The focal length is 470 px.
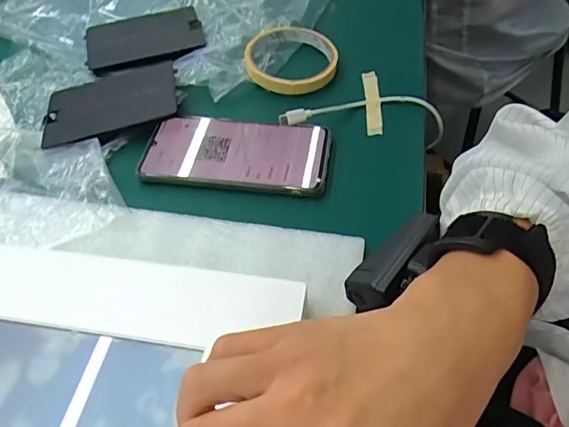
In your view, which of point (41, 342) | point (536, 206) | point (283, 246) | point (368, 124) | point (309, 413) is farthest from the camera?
point (368, 124)

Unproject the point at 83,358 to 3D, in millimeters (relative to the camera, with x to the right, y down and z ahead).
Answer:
(-111, 80, 261)

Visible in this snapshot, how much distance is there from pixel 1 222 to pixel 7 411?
0.509ft

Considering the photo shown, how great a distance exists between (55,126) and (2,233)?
0.382ft

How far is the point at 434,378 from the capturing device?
182mm

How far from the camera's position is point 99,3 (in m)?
0.56

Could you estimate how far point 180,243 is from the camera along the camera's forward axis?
0.33 meters

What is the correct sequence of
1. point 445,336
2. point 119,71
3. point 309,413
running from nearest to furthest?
point 309,413
point 445,336
point 119,71

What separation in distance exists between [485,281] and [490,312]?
17 mm

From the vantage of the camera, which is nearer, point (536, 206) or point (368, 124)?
point (536, 206)

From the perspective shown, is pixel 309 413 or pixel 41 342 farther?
pixel 41 342

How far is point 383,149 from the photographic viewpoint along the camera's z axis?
0.39m

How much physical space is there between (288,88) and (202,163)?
11.4cm

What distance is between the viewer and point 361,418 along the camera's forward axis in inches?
6.68

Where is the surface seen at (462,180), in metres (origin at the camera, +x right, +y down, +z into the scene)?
(0.109, -0.020, 0.290)

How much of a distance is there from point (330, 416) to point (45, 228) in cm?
26.5

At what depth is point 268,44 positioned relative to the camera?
18.93 inches

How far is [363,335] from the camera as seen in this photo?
0.20 meters

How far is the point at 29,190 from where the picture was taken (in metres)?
0.37

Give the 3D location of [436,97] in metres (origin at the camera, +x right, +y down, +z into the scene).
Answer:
(0.329, -0.251, 1.027)

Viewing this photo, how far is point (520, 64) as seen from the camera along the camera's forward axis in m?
1.00

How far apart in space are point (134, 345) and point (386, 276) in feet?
0.48
